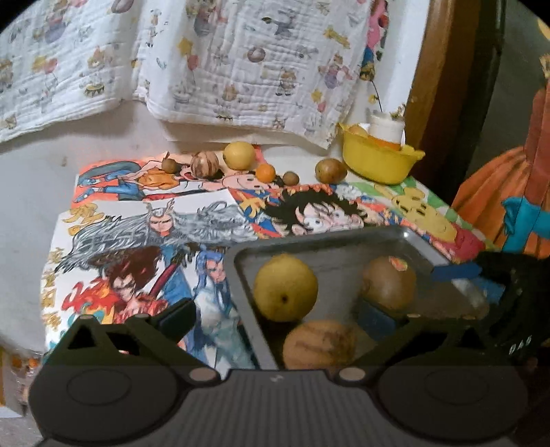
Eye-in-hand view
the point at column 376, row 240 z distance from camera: 0.349 m
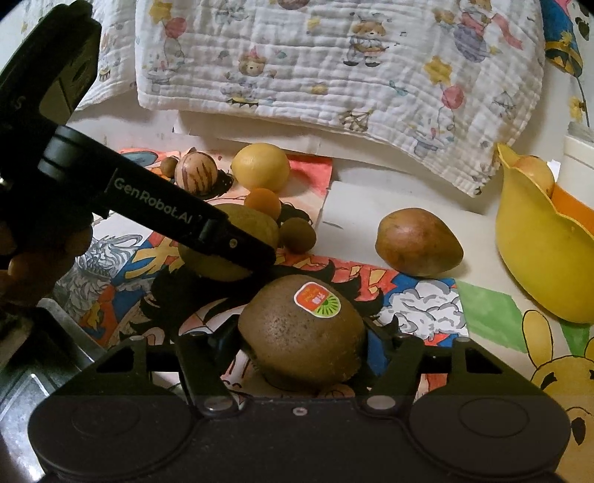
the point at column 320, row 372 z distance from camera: 0.106 m
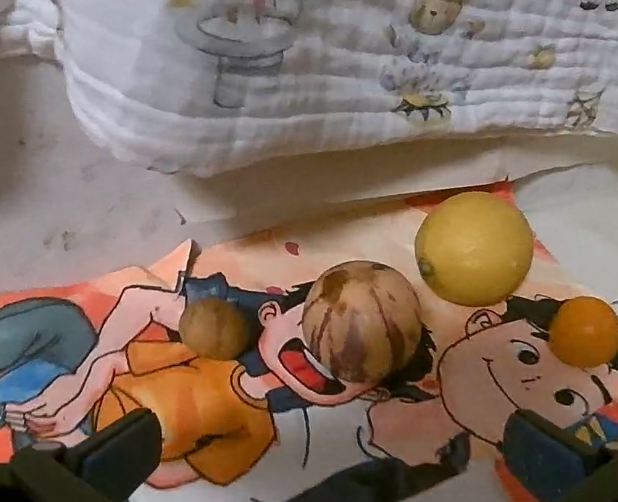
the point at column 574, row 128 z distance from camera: 0.285 m
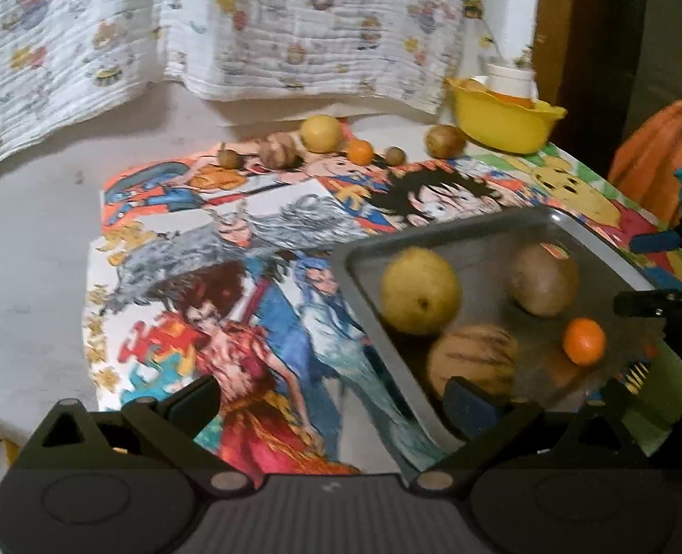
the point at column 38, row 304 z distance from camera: 0.408 m
